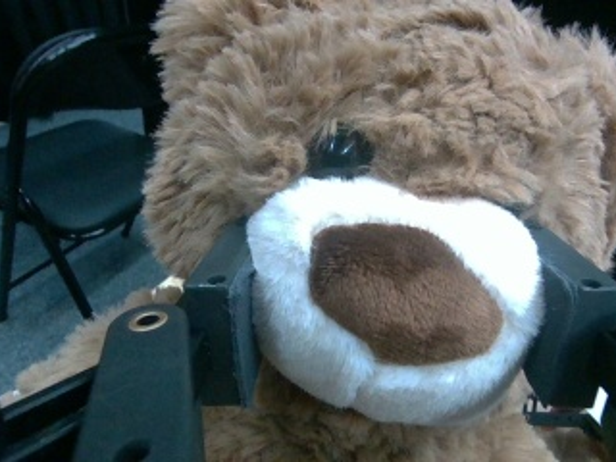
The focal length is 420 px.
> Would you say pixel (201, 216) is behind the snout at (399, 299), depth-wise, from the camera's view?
yep
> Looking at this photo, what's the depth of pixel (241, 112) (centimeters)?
It's roughly 10.2 cm from the lens.
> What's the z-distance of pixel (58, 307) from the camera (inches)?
The depth is 47.2 in.
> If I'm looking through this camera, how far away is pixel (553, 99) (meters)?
Looks like 0.095 m.
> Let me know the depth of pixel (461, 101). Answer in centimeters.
8.9 cm from the camera.
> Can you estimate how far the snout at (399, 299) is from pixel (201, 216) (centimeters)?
Around 6.1 cm.
